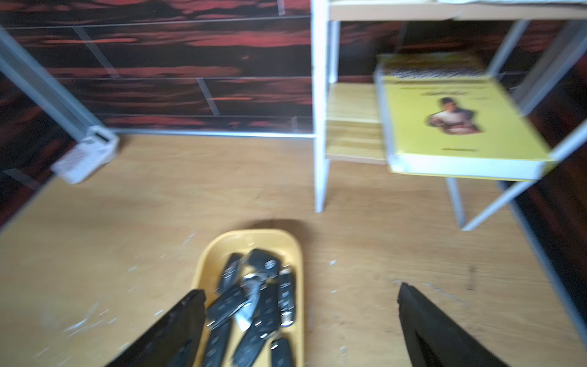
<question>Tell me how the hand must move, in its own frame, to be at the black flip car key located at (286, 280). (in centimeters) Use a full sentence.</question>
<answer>Measured from the fingertips in the gripper's own frame, the black flip car key located at (286, 280) lies 2.1 centimetres to the left, 21.1 centimetres down and 18.1 centimetres forward.</answer>
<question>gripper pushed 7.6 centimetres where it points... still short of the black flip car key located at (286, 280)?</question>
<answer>Yep.</answer>
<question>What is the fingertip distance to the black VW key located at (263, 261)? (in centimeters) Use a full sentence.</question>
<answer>The black VW key located at (263, 261) sits 30.0 centimetres from the gripper's fingertips.</answer>
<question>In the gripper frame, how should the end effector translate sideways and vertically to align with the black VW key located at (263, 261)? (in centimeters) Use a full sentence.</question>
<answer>The in-plane displacement from the gripper axis to the black VW key located at (263, 261) amounts to 6.3 centimetres to the left and 20.3 centimetres down.</answer>
